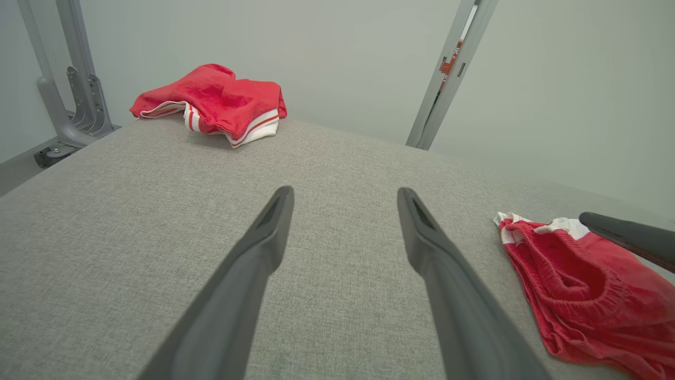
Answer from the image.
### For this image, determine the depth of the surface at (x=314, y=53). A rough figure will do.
67 centimeters.

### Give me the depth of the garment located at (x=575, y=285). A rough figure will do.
20 centimeters.

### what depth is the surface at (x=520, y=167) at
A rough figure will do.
79 centimeters.

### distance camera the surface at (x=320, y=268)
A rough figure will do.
21 centimeters.

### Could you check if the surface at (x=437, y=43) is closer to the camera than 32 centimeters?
No.

